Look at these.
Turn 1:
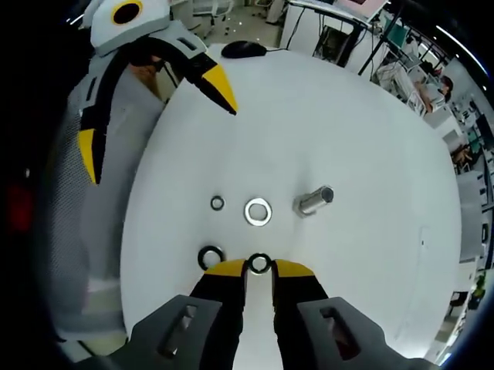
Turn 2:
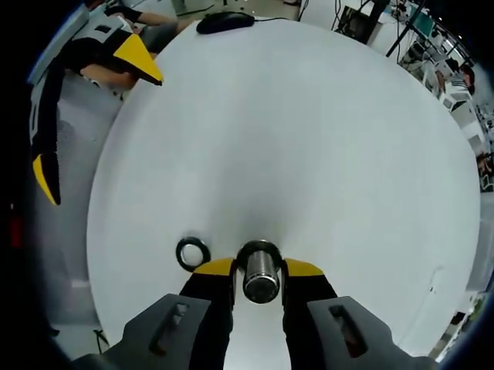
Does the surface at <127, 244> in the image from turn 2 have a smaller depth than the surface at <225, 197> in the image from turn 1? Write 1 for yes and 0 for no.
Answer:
1
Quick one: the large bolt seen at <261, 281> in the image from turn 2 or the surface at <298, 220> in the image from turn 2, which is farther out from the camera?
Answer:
The surface at <298, 220> in the image from turn 2
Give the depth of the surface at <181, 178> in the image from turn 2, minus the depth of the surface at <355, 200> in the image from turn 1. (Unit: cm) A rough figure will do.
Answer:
-7 cm
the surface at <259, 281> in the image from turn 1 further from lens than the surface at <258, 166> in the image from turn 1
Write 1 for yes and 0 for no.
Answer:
0
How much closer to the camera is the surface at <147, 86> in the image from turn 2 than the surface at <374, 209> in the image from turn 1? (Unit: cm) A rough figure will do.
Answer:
4 cm
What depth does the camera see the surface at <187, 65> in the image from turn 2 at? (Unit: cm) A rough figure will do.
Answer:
17 cm
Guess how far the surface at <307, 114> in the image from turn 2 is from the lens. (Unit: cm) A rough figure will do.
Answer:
15 cm
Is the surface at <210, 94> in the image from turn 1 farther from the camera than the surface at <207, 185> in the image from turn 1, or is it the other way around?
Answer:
The surface at <207, 185> in the image from turn 1
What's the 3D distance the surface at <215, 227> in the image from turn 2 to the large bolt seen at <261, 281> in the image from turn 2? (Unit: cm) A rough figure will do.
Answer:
8 cm
